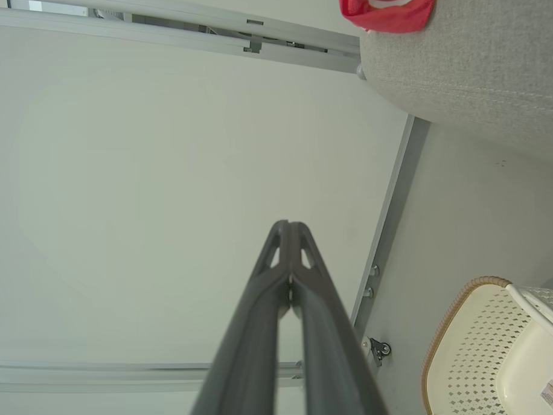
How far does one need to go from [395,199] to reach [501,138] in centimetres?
65.2

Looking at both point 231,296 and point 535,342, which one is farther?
point 231,296

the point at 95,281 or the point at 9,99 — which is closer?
the point at 9,99

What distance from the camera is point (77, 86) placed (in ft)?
2.08

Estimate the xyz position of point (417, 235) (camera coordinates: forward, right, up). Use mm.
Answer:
(786, 377, -75)

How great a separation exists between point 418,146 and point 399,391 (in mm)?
678

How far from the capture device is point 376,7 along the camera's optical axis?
247mm

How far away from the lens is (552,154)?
198 millimetres

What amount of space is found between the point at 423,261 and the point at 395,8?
2.166 ft

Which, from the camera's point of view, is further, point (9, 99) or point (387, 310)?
point (387, 310)

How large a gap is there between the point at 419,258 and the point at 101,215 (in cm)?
83.5

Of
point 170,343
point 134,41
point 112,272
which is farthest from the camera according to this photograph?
point 170,343

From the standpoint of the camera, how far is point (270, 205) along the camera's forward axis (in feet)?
2.60

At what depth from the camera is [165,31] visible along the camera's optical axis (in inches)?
24.04

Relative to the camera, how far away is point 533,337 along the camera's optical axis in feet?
1.47

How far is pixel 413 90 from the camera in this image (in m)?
0.31

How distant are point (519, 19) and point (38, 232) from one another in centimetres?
98.3

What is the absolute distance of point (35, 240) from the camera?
77.0cm

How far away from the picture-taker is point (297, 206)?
2.631ft

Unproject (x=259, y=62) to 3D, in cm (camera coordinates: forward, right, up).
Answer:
(65.0, -3.8, 32.0)

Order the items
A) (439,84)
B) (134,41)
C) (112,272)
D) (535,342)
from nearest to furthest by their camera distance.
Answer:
(439,84) < (535,342) < (134,41) < (112,272)

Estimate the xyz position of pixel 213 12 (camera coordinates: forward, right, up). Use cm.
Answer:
(60.4, -13.1, 40.3)

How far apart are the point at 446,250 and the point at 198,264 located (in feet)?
2.10
